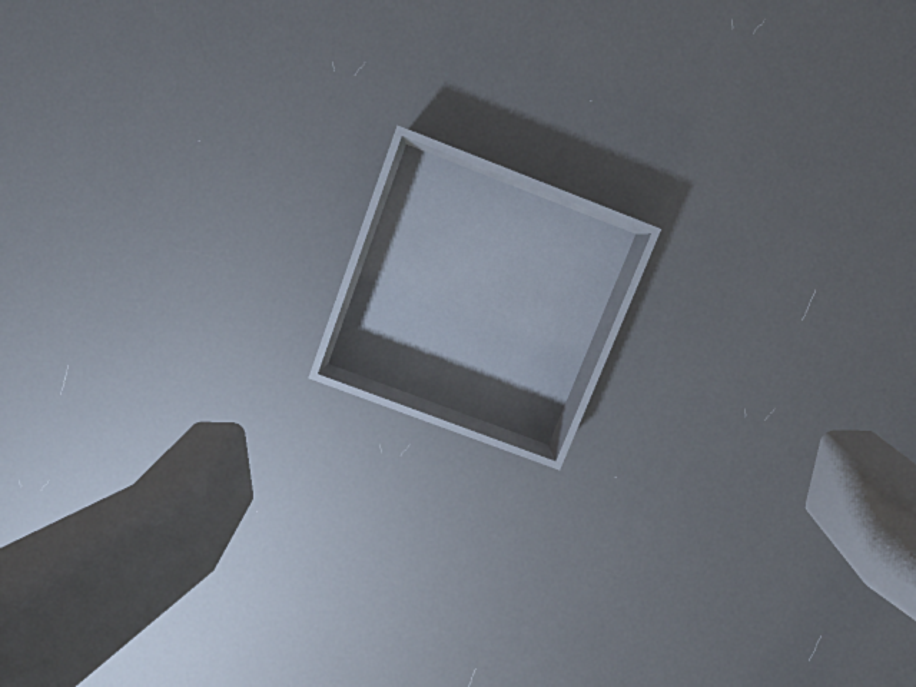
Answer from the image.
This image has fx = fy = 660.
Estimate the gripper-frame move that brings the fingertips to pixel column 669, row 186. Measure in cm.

Right: 8.5 cm, up: 1.6 cm, forward: 23.0 cm.

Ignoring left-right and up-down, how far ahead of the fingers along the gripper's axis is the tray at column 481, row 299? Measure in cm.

21.3 cm.

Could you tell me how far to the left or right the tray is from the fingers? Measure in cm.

Left: 0.6 cm.

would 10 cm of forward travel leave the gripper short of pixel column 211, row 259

Yes.

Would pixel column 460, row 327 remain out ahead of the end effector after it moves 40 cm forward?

No.

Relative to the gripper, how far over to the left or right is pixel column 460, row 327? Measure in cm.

Left: 1.7 cm.

